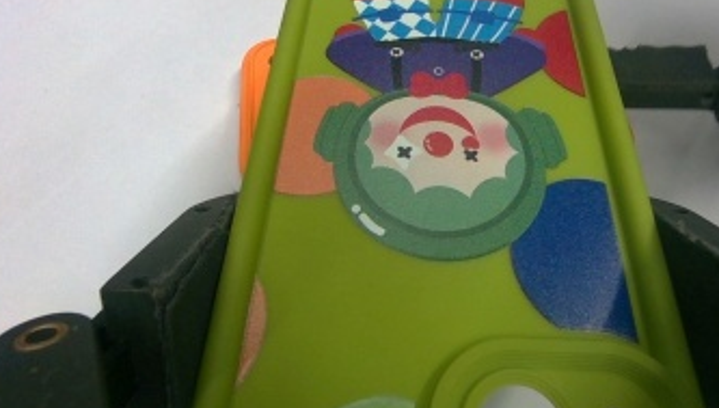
Query: how far away is the point at <400, 331> from the camera in this shot
Result: 0.067 meters
Query: in the picture how much farther away the point at <132, 184> is than the point at <707, 361>
Result: 0.119 meters
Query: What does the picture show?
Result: A close-up view of a green phone case with a cartoon clown on it, between dark gripper parts over a white surface.
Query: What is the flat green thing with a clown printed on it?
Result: A phone case
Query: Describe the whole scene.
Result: A green case printed with an upside-down cartoon clown and colored dots fills the middle of the view. Dark gripper parts are on both sides, and a bit of an orange object shows behind the case on the left. The background is a plain white surface.
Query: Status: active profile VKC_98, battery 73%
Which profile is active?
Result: VKC_98
Query: Need depth of the green phone case located at <441, 255> from the camera.
Result: 0.072 meters
Query: Give the depth of the point at <424, 171> relative to the camera.
Result: 0.080 meters
